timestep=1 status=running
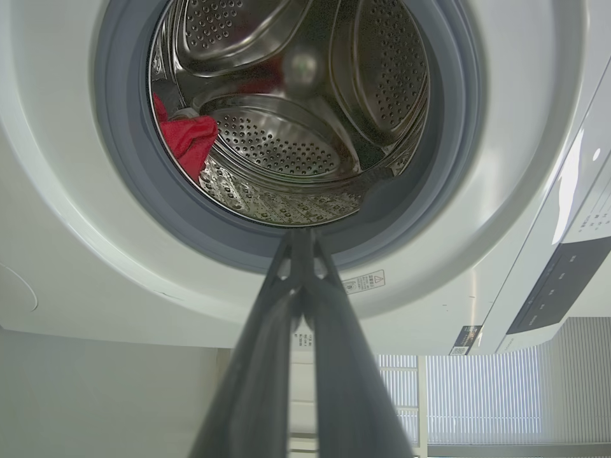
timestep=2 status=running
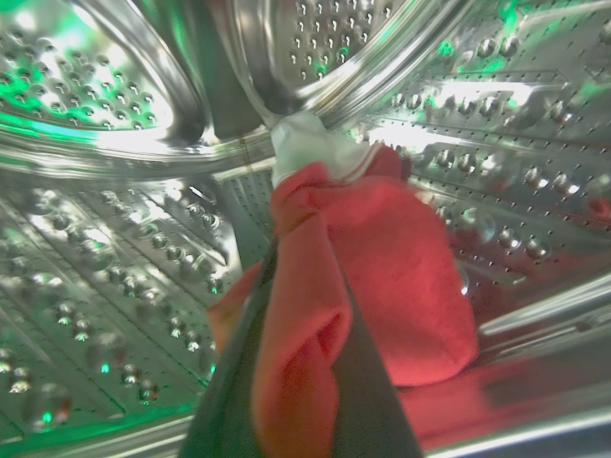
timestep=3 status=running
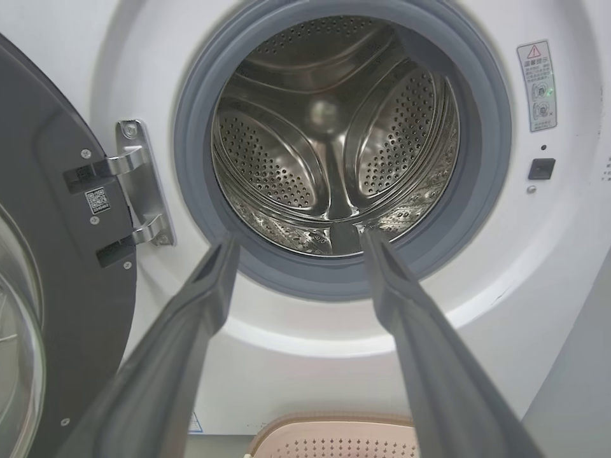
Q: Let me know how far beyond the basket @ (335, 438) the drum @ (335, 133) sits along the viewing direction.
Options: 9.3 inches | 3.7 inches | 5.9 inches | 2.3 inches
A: 9.3 inches
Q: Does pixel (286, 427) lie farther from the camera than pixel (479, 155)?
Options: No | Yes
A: Yes
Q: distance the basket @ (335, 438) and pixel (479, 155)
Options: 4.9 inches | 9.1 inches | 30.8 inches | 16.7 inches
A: 16.7 inches
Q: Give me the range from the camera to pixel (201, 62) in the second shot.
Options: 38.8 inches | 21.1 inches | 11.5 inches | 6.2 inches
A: 11.5 inches
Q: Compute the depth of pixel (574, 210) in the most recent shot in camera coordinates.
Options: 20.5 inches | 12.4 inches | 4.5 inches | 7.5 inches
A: 12.4 inches
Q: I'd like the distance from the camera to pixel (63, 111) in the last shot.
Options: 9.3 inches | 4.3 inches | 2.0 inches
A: 9.3 inches
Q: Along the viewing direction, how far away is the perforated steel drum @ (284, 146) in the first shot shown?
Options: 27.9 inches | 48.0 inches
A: 27.9 inches
